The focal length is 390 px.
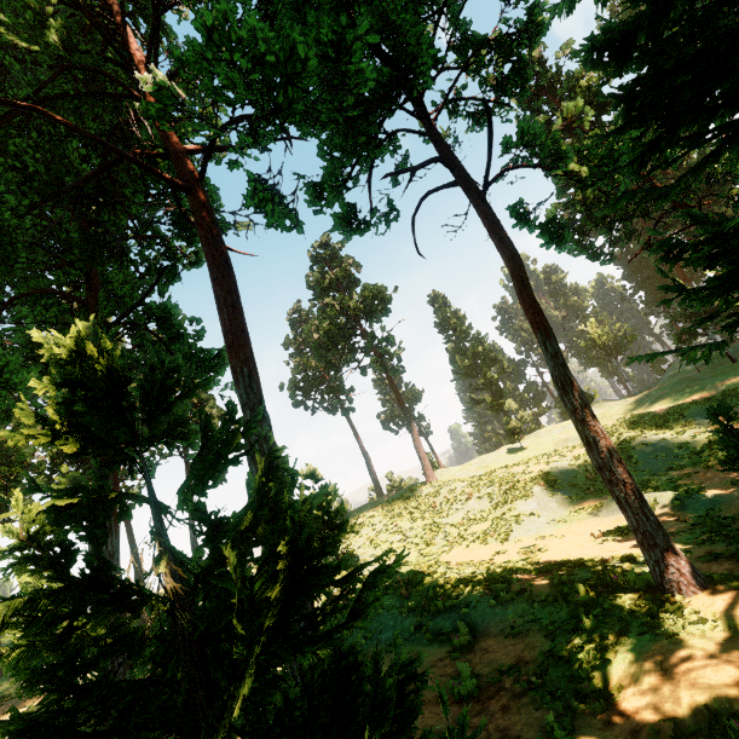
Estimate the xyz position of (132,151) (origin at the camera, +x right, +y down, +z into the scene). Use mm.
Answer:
(-6275, -5745, 10188)

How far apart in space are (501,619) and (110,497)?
1094cm

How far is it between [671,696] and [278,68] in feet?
41.5

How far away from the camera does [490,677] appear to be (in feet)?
27.6

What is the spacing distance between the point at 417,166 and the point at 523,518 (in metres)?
17.6

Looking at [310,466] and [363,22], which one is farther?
[310,466]

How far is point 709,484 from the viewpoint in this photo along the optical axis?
1721 centimetres

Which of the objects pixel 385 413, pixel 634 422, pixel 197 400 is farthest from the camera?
pixel 385 413

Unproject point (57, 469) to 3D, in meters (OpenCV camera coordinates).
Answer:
(-24.45, 7.86, 29.90)

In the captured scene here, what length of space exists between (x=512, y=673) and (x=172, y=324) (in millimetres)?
15440

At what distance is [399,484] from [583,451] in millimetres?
27844

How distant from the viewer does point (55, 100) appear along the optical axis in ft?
34.2

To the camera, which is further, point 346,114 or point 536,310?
point 536,310

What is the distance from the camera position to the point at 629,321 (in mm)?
80194

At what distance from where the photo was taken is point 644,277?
62076mm

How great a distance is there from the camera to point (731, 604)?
7206mm

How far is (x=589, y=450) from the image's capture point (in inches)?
364

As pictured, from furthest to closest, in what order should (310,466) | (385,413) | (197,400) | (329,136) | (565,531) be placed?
(385,413), (197,400), (310,466), (565,531), (329,136)

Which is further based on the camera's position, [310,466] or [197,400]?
[197,400]

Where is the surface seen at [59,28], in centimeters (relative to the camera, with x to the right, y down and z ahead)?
(-792, -871, 985)

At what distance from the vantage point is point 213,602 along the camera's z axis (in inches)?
126

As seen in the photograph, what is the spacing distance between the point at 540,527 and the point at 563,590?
957 centimetres

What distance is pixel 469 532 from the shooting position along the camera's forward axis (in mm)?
21967
